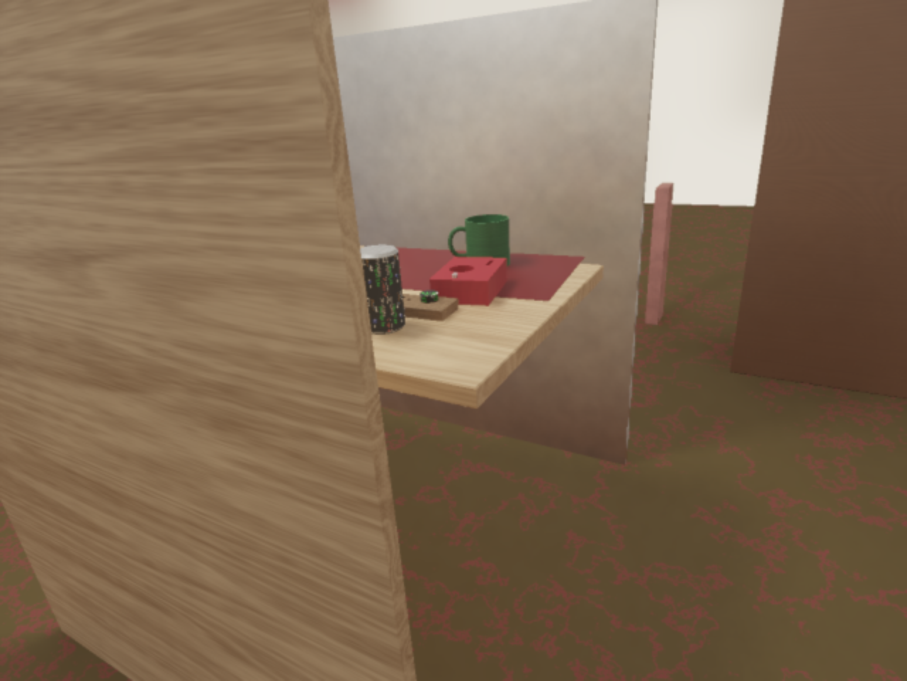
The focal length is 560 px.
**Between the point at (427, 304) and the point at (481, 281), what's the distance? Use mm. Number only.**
95

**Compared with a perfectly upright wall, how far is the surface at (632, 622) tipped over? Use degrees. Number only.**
90

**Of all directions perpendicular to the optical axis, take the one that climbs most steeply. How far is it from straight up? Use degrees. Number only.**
23

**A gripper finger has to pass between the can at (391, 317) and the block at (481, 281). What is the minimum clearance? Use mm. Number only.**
86

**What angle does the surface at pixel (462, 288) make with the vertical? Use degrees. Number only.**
0

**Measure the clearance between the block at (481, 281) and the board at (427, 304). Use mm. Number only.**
10

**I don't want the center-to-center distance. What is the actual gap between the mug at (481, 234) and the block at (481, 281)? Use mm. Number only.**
65

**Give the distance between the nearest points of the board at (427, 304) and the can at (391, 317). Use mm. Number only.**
15

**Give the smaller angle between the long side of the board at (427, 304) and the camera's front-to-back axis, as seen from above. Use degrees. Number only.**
63

